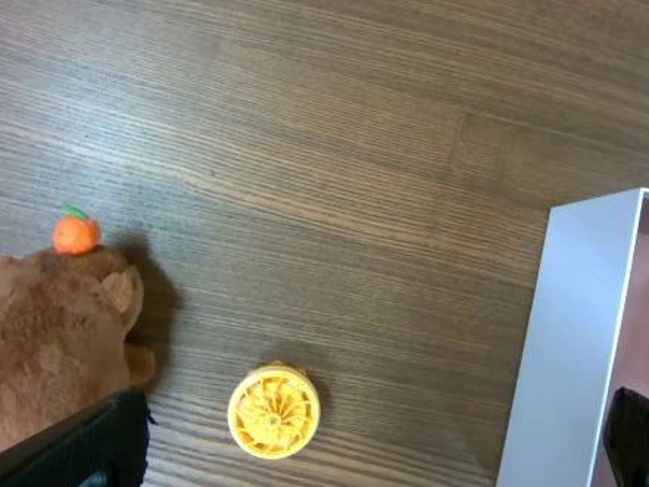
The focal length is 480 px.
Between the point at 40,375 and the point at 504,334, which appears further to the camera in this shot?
the point at 504,334

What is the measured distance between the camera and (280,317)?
30.2 centimetres

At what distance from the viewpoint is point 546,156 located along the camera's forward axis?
31.0 centimetres

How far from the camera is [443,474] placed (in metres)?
0.30

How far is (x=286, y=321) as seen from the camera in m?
0.30

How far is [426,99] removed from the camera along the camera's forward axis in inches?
12.22

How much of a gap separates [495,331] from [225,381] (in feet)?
0.57

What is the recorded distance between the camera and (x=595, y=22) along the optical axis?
1.037 feet

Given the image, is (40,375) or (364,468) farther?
(364,468)

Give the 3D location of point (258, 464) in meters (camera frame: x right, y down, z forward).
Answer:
(-0.040, 0.135, 0.298)

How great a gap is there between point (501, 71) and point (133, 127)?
0.24 m

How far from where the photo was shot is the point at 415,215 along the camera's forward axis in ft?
1.00

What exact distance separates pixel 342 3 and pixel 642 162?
9.22 inches

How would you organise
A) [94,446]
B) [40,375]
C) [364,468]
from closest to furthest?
[94,446]
[40,375]
[364,468]

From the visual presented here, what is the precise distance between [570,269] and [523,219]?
5.5 cm

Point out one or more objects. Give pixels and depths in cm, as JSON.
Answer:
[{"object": "brown plush", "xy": [21, 352], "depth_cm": 21.8}, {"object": "yellow disc", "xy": [274, 411], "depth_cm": 27.2}]

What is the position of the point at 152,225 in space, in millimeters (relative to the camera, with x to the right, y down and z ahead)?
(-103, -11, 303)

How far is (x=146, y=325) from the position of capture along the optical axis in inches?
11.81
